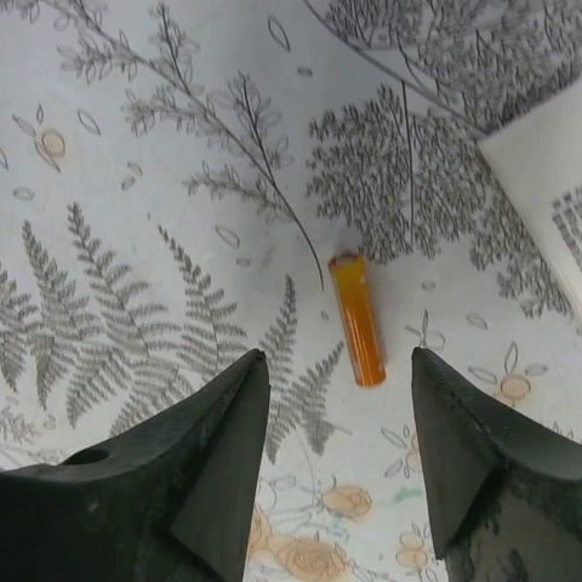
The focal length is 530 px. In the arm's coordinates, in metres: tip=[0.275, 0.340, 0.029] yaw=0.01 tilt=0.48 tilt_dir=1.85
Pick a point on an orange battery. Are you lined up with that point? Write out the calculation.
Orange battery: pixel (346, 263)
Spot straight below the gripper: (347, 331)
Gap right in the picture: about 0.000 m
Gap up in the picture: about 0.022 m
Picture right, in the arm's axes = (cos(yaw), sin(yaw)) = (cos(0.01), sin(0.01)) = (1.000, 0.010)
Picture up, in the arm's axes = (-sin(yaw), cos(yaw)) = (-0.010, 1.000)
Move = gap right * picture right + gap up * picture up = 0.000 * (1.000, 0.010) + 0.022 * (-0.010, 1.000) = (0.000, 0.022) m
New position = tip + move = (0.275, 0.340) + (0.000, 0.022) = (0.275, 0.362) m
Distance to move = sqrt(0.000^2 + 0.022^2) = 0.022 m
Lined up (within 0.02 m)? 0.022 >= 0.02, so no
